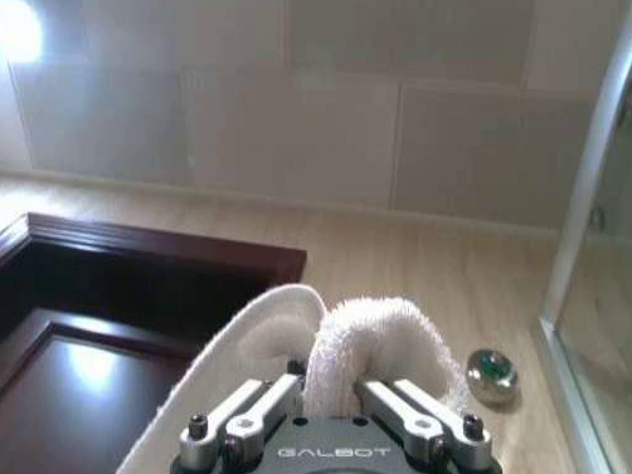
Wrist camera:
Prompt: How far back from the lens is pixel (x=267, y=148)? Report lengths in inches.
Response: 48.3

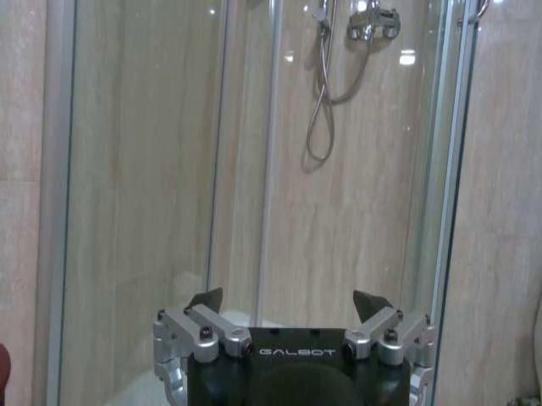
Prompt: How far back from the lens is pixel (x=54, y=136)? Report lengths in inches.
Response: 23.3

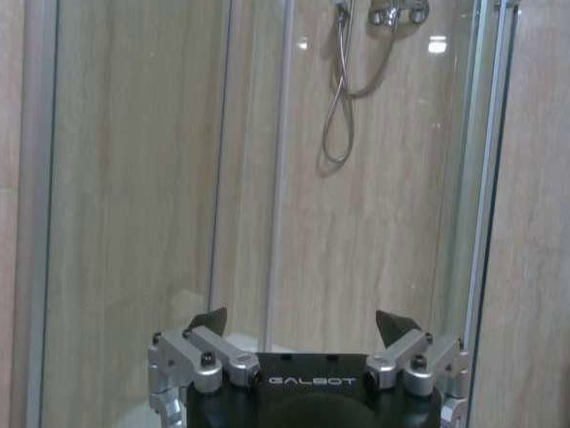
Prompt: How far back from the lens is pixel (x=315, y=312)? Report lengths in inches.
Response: 50.8

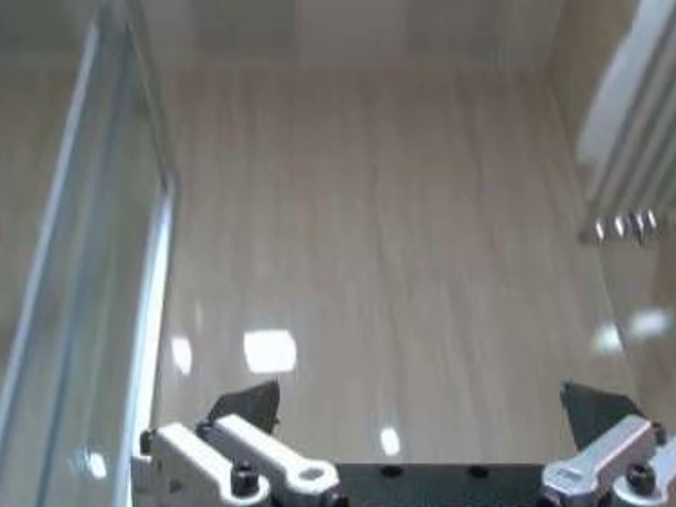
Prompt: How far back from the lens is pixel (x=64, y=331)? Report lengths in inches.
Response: 36.5

